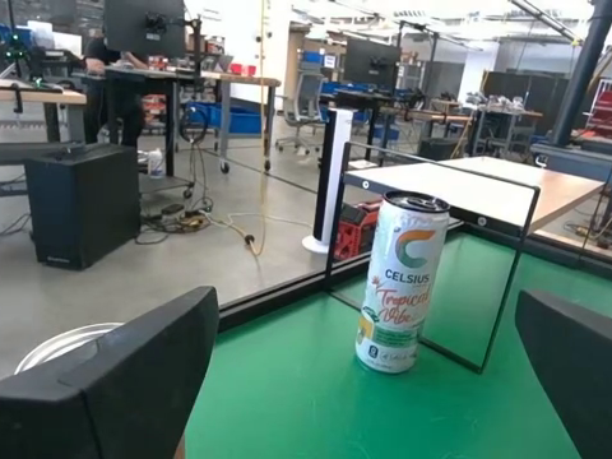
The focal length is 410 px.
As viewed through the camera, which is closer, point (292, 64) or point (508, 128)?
point (508, 128)

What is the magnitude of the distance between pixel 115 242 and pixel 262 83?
5.800ft

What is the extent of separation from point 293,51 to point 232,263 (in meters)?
2.771

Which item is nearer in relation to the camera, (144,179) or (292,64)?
(144,179)

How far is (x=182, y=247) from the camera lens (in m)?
2.449

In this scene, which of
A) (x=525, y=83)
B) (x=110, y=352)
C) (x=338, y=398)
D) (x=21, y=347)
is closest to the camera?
(x=110, y=352)

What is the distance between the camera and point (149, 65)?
9.099 feet

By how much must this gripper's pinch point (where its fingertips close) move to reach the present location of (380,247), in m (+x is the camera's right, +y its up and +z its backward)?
(0.044, 0.005, -0.225)

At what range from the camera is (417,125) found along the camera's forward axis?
160.11 inches

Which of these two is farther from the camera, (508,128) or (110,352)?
(508,128)

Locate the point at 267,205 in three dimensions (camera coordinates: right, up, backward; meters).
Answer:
(-0.299, 0.185, -3.283)

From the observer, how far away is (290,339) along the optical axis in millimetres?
402

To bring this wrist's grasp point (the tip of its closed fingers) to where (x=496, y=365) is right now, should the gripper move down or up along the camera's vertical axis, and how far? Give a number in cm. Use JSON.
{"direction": "down", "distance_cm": 11.2}

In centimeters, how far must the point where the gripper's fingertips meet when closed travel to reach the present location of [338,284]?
41.0

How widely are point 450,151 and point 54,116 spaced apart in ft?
9.998

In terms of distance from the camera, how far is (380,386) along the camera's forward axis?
34.9cm

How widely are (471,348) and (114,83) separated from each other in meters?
2.842

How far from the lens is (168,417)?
0.082 m

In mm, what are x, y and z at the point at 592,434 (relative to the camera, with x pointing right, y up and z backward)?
(57, -41, -78)

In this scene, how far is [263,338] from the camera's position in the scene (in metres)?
0.401

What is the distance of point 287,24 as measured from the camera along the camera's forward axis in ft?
13.280

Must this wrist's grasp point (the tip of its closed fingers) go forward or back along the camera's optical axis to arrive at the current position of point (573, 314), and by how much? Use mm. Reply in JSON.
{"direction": "back", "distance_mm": 24}

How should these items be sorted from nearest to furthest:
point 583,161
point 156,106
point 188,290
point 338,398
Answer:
1. point 338,398
2. point 583,161
3. point 188,290
4. point 156,106

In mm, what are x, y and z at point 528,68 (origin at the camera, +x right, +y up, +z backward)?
(2070, 1500, -3700)

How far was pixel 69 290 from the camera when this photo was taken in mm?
1917

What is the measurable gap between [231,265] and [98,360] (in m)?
2.257

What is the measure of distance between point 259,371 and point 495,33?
14.057ft
